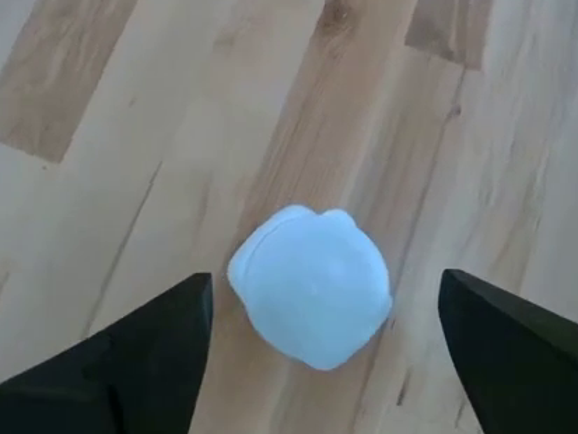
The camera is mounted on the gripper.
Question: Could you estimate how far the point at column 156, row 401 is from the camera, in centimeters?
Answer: I'd say 7.4 cm.

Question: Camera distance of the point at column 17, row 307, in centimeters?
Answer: 19.9 cm or so.

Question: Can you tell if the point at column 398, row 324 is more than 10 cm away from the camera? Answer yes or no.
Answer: Yes

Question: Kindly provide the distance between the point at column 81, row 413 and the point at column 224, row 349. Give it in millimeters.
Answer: Roughly 150 mm in a straight line.

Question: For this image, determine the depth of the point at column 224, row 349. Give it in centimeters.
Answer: It's 19.9 cm away.

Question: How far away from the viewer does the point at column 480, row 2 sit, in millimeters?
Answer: Around 230 mm.

